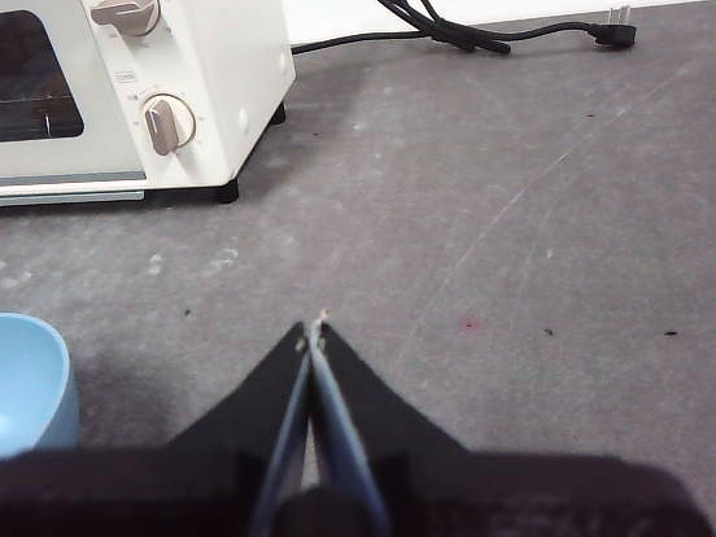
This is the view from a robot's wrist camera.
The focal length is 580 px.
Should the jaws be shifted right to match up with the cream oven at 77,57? no
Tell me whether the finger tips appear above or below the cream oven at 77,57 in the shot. below
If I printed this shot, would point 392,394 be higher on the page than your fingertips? no
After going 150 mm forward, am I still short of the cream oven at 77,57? yes
